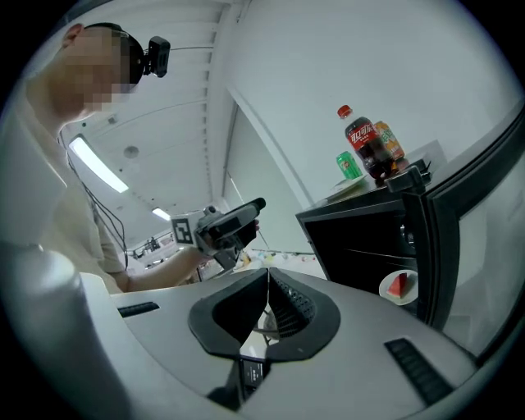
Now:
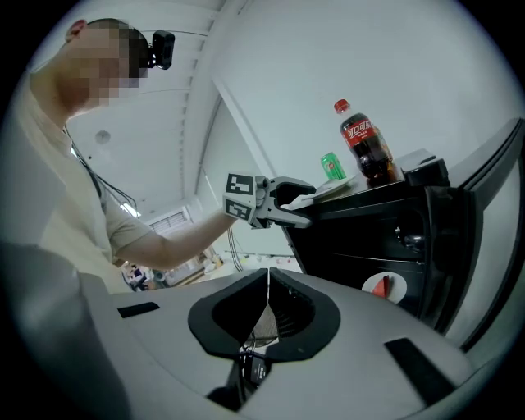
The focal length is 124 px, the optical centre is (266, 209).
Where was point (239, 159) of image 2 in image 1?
[260, 161]
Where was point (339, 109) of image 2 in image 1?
[342, 115]
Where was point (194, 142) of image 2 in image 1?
[217, 148]
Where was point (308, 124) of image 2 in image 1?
[323, 123]
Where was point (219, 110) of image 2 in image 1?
[237, 116]
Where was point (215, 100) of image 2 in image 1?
[232, 107]
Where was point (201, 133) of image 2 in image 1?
[223, 139]
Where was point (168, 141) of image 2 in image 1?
[193, 150]
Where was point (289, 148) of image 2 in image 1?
[307, 148]
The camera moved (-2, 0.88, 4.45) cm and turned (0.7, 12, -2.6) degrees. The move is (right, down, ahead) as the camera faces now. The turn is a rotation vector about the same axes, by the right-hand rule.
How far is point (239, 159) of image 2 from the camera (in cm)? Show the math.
Same point in image 1: (260, 161)
Lens distortion: small
Corrected for the turn = (260, 161) rotated by (-0.7, -12, 2.6) degrees = (236, 160)
Shift in x = 236 − 239 = -3 px, too small to triangulate
Depth ≈ 129.0 cm
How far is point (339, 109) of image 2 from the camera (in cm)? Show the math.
Same point in image 1: (342, 115)
Lens distortion: too large to triangulate
Depth ≈ 18.1 cm
